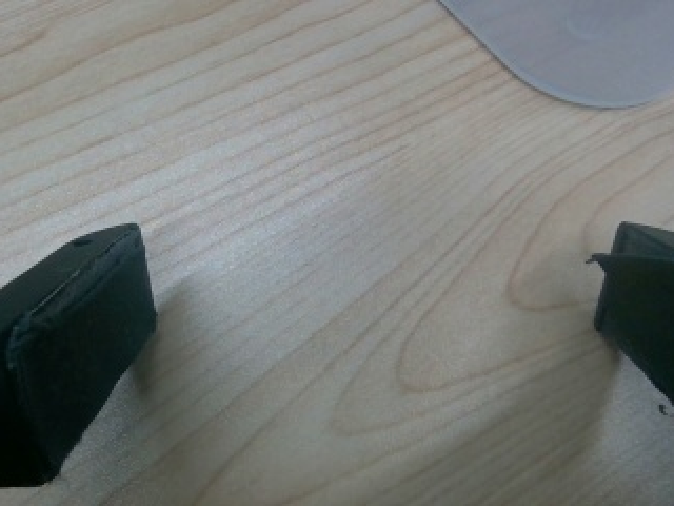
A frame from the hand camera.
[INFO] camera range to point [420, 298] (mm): 101
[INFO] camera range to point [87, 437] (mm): 91
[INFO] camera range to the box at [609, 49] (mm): 125
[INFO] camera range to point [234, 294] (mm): 101
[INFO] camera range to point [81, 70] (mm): 123
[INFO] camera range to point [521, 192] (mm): 110
